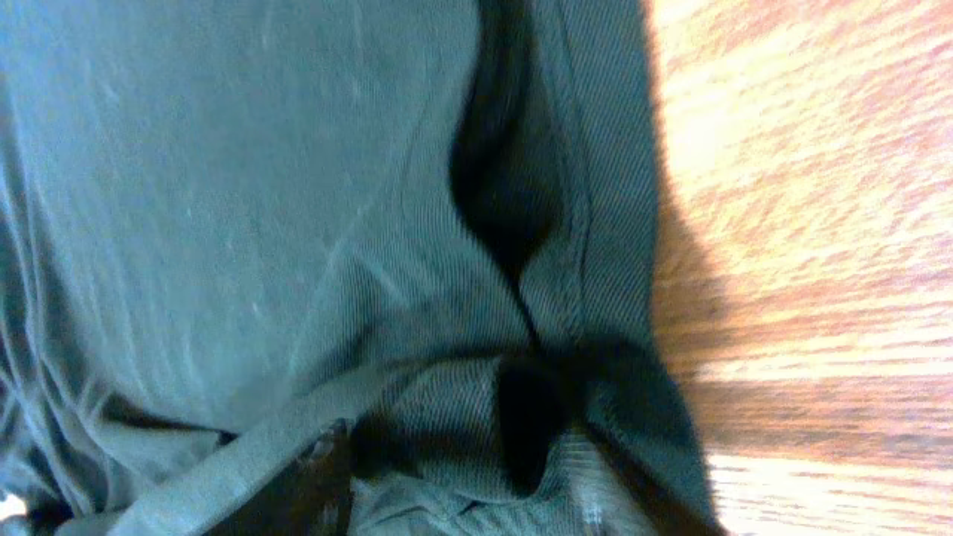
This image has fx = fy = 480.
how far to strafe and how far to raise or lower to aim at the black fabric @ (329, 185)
Left: 4.1 centimetres, up: 3.5 centimetres
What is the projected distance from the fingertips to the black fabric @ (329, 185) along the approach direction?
6.4 centimetres
